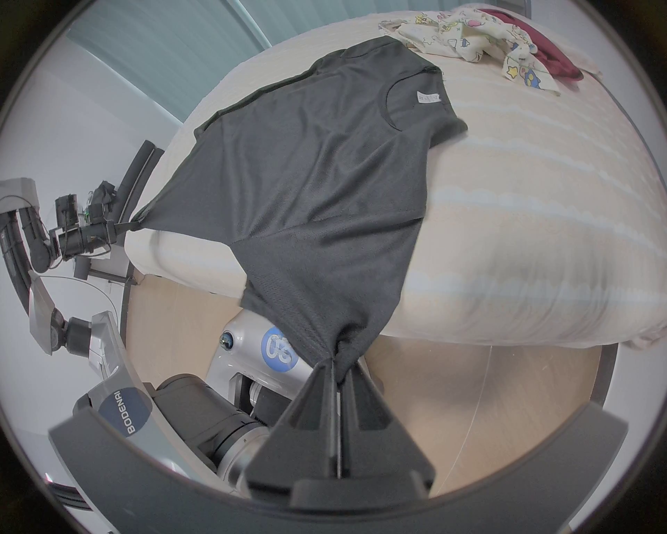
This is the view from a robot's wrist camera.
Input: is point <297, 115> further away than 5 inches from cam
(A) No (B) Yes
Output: B
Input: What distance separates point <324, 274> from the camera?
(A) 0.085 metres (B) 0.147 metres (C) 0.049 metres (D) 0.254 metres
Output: B
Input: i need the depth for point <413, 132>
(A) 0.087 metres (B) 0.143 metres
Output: B
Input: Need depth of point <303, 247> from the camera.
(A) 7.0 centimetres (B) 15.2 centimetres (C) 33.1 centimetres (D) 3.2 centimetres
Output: B
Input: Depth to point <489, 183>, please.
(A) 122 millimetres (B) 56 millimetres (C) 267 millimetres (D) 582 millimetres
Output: A
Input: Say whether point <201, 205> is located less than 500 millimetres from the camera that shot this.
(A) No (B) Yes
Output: B
